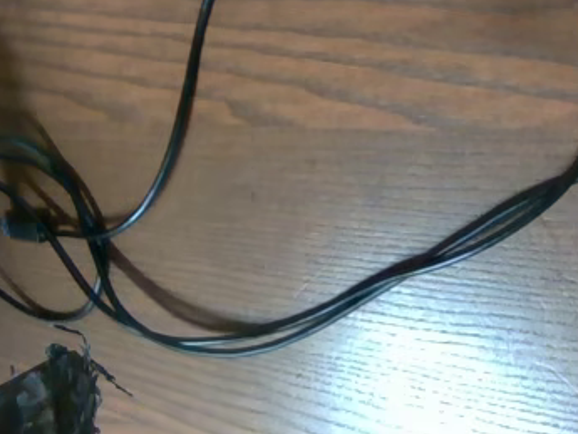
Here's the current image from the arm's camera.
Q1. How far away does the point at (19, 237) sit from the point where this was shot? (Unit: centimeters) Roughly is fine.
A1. 36 centimeters

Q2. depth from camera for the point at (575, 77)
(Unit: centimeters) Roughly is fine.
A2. 21 centimeters

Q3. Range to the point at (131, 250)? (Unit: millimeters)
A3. 327 millimeters

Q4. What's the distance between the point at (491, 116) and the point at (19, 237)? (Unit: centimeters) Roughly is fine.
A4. 29 centimeters

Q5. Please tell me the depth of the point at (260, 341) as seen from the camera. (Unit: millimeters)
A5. 296 millimeters

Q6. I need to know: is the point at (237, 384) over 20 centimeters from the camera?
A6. yes

